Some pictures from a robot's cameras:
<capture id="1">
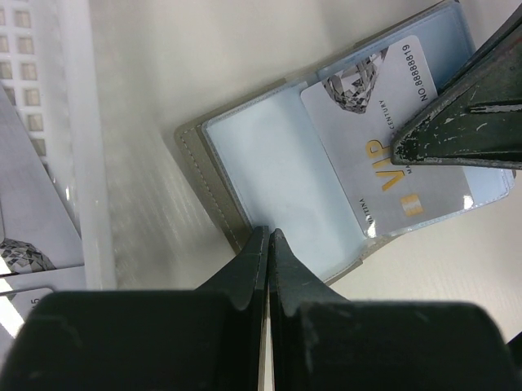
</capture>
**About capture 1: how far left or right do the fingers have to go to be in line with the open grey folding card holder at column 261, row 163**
left by 0.3 centimeters

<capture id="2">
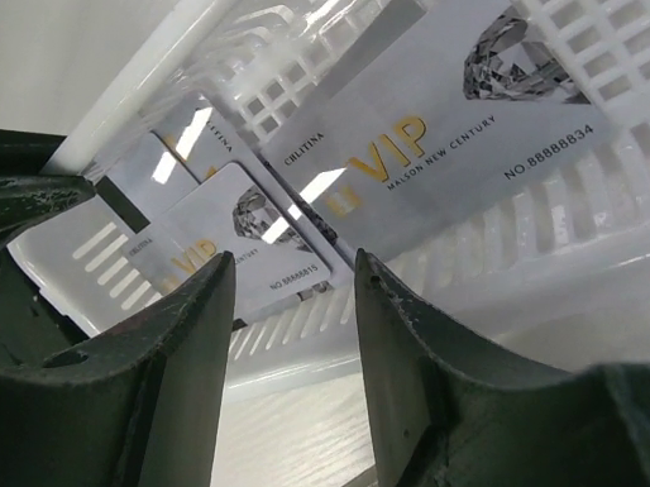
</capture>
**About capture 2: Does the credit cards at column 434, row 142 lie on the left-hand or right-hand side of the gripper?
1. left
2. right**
2. right

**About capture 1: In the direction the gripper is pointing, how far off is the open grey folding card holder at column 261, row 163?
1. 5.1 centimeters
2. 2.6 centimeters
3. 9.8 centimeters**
2. 2.6 centimeters

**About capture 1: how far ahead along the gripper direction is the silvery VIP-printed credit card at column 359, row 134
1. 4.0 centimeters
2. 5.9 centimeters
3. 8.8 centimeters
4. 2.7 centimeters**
1. 4.0 centimeters

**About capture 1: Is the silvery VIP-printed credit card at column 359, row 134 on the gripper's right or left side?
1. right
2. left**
1. right

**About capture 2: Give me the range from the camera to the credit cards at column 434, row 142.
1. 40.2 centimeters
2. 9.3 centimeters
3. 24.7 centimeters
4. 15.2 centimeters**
4. 15.2 centimeters

